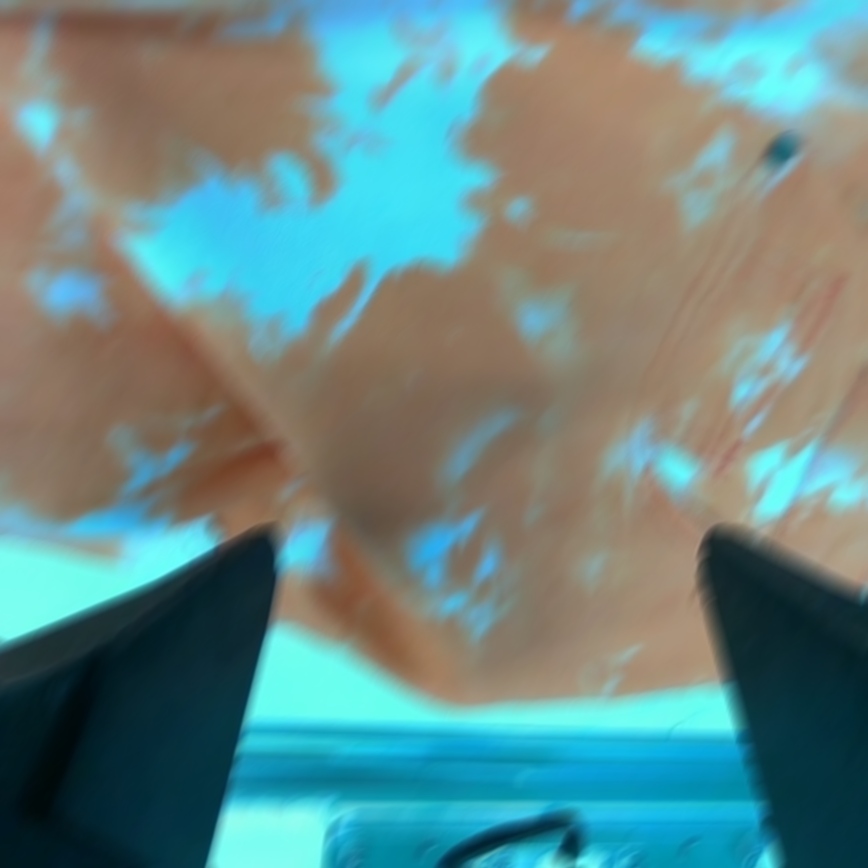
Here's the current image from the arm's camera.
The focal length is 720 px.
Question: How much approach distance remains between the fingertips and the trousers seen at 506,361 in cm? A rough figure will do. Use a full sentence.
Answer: Along where the gripper points, the separation between its tips and the trousers seen at 506,361 is 5 cm.

